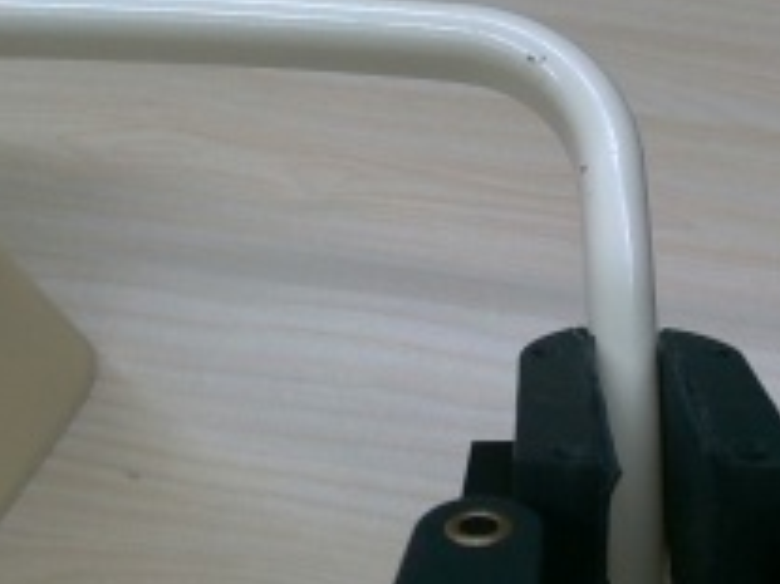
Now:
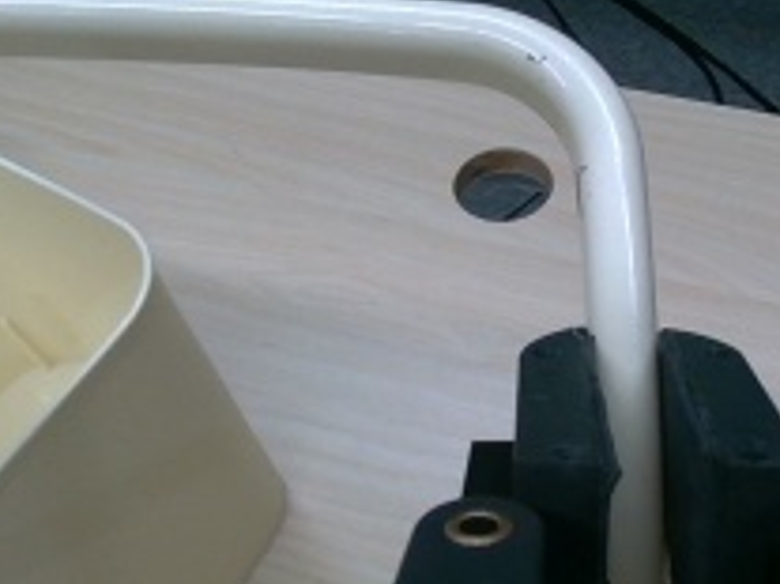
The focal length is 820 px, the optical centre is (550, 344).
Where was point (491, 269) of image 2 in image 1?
[331, 108]
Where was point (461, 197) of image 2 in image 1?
hidden
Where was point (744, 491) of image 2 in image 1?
on the gripper
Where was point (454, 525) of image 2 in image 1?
on the gripper
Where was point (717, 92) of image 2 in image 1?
out of view
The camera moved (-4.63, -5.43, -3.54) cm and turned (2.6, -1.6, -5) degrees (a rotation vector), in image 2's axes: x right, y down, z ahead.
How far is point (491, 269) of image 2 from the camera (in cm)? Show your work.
Match in image 1: (331, 108)
Lens distortion: small
Corrected for the turn = (331, 108) rotated by (-2.6, 1.6, 5) degrees = (377, 132)
Disparity in y = 132 - 269 = -137 px
Pixels from centre = 132 - 344 = -212 px
Depth = (focal length * move down - pixels from centre * move ahead) / disparity = (820 * (-5.43) - (-212) * (-3.54)) / (-137) = (-4452.6 - 750.48) / (-137) = -5203.08 / (-137) = 38.0 cm
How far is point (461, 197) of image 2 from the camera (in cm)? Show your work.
Match in image 1: hidden, so can't triangulate
Depth by eye: about 41.2 cm
